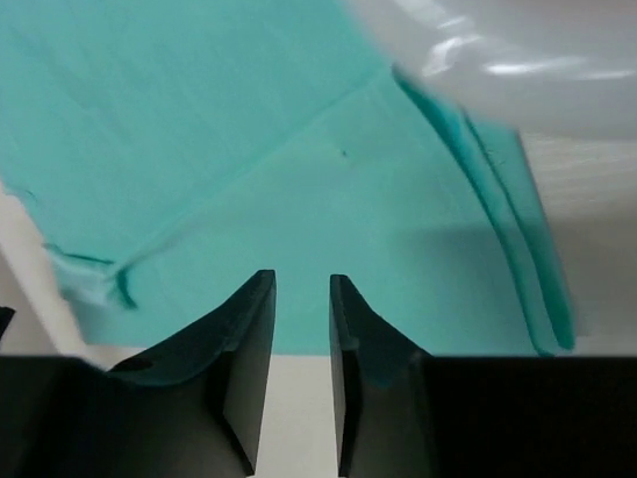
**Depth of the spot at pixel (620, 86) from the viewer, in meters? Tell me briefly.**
The depth of the spot at pixel (620, 86) is 0.133 meters.

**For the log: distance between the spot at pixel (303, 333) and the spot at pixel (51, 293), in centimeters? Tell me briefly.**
Straight-line distance, the spot at pixel (303, 333) to the spot at pixel (51, 293): 53.6 centimeters.

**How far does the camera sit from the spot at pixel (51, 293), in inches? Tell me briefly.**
The z-distance from the camera to the spot at pixel (51, 293) is 26.2 inches.

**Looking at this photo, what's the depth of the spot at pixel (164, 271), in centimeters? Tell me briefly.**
The depth of the spot at pixel (164, 271) is 38.2 centimeters.

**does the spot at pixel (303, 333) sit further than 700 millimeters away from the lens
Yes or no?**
No

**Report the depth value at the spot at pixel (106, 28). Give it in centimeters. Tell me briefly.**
From where the picture was taken, the spot at pixel (106, 28) is about 28.6 centimeters away.

